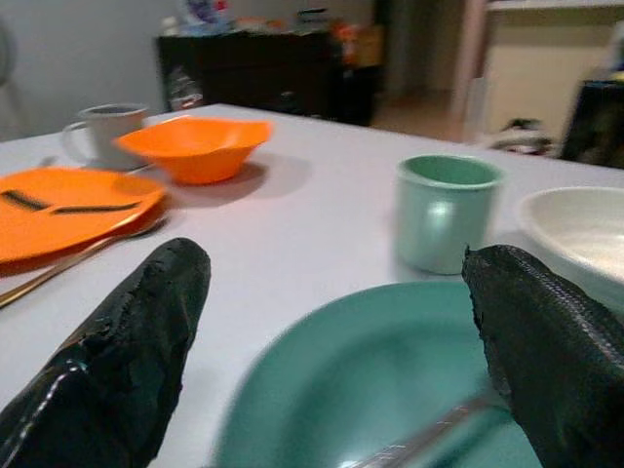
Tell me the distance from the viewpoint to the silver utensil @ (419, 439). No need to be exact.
It's about 184 mm away.
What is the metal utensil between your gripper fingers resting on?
A green plate
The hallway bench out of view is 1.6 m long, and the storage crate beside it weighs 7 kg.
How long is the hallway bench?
The hallway bench is 1.6 m long.
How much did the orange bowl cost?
Can't tell from the photo
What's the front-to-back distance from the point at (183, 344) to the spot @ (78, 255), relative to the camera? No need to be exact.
That's about 260 mm.
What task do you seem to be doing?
Setting or clearing a table
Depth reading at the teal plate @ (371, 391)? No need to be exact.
I'd estimate 208 mm.
